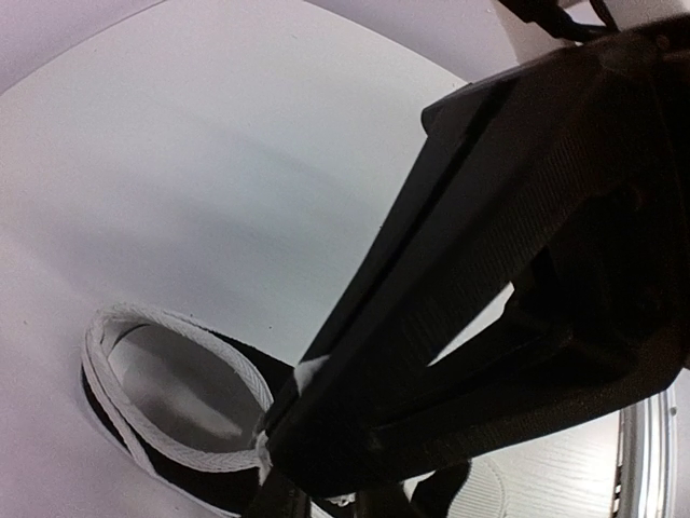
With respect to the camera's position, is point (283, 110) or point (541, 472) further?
point (283, 110)

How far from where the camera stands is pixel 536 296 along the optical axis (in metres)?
0.072

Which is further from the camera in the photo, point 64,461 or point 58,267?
point 58,267

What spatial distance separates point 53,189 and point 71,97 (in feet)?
0.377

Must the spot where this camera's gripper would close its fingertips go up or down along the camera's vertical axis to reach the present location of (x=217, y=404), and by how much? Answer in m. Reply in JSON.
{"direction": "down", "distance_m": 0.018}

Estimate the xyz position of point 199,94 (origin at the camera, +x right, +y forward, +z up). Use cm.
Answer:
(-12.7, 30.9, 14.9)

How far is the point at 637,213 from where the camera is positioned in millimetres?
42

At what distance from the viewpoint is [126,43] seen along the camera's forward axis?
1.055 feet

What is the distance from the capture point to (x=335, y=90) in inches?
14.76

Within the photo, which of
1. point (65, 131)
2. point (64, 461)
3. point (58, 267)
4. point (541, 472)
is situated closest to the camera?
point (64, 461)

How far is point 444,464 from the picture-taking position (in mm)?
55

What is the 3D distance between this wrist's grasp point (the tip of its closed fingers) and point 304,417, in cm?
5.1

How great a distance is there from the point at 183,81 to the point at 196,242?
18.7 centimetres

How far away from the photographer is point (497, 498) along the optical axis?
163mm

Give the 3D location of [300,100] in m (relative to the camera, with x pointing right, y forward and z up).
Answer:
(-0.034, 0.346, 0.152)

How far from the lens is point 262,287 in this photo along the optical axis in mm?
234

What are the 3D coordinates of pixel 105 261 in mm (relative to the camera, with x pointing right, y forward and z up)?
(-148, 205, -6)

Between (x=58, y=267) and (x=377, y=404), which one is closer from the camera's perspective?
(x=377, y=404)

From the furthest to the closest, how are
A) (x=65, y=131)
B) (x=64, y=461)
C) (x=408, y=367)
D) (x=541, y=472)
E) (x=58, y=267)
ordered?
(x=65, y=131)
(x=541, y=472)
(x=58, y=267)
(x=64, y=461)
(x=408, y=367)

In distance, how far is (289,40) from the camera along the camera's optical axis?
40.8cm

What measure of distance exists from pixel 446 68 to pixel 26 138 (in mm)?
578

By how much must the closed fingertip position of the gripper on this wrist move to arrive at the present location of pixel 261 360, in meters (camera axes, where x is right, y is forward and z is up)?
(-0.031, 0.060, 0.006)

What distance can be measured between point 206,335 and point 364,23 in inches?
22.69

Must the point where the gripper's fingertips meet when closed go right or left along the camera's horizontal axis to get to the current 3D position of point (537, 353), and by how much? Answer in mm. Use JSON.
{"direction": "right", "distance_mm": 41}

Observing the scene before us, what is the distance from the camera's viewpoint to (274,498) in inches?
2.37

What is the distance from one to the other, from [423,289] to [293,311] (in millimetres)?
193

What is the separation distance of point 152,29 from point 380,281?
0.457m
